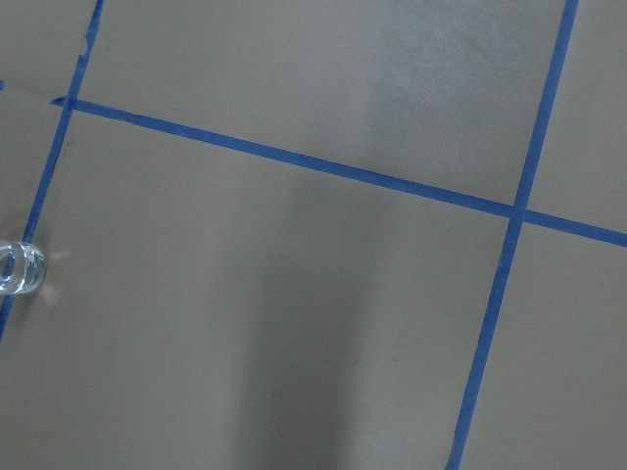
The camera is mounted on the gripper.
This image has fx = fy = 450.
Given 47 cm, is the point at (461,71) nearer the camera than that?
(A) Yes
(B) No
A
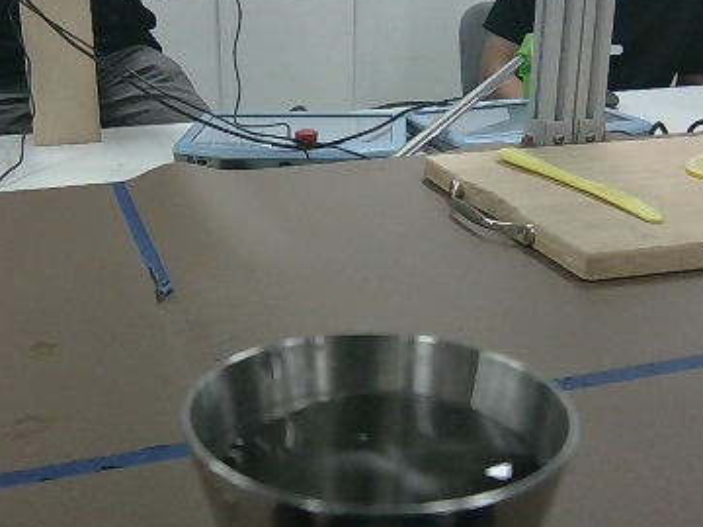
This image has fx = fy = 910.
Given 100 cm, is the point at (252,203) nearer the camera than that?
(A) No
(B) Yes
B
